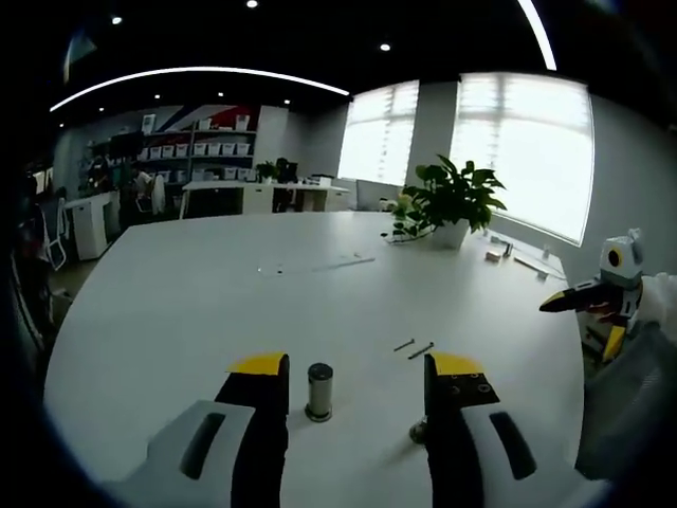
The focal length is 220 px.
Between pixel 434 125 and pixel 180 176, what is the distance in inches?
188.88

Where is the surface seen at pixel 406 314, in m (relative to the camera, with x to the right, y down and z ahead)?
(0.089, 0.093, 0.357)

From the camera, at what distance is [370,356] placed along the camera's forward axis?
0.259 meters

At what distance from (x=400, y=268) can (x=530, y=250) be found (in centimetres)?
131.7

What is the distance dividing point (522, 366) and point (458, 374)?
0.285 meters

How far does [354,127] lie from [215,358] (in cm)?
437.6

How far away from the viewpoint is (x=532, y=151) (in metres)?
1.575

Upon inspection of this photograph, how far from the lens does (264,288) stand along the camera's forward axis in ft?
1.207

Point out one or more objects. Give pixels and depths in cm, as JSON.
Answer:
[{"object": "potted plant", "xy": [449, 201], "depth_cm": 75.4}, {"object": "pin", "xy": [317, 391], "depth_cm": 15.0}]

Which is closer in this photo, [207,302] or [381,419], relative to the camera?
[381,419]

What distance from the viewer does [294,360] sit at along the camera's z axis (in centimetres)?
23.4

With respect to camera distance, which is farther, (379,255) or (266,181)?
(266,181)

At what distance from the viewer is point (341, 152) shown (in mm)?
4085

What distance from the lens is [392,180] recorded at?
10.507 feet

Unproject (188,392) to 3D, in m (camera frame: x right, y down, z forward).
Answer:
(-0.165, 0.134, 0.149)

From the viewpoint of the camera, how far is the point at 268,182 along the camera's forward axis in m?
2.995

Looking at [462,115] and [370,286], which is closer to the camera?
[370,286]

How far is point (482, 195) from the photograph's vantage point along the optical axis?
27.81 inches
